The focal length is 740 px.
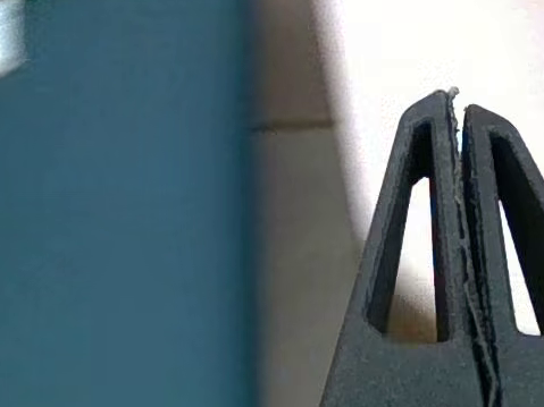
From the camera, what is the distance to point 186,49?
124.7cm

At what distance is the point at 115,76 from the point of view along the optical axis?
3.916 feet

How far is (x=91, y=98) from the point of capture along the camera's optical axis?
1.149 meters

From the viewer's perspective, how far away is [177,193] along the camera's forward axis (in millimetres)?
992

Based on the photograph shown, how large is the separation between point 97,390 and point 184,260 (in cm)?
18.4

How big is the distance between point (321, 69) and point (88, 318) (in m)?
1.044

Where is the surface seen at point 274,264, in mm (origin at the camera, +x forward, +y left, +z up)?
(1511, -10, -119)

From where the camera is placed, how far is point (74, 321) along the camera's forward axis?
85.3 cm

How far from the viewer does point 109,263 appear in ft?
2.991

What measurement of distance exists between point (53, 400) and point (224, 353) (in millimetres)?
171

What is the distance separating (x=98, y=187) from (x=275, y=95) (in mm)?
859

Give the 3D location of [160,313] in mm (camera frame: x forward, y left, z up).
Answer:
(856, 118, -119)

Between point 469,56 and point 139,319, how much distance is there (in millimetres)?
454

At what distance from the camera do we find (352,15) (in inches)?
30.71

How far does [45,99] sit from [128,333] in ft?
1.535

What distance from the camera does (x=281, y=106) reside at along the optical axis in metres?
1.825

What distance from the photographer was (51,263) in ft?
3.005

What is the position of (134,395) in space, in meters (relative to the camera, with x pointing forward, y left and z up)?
(0.784, 0.132, -0.189)
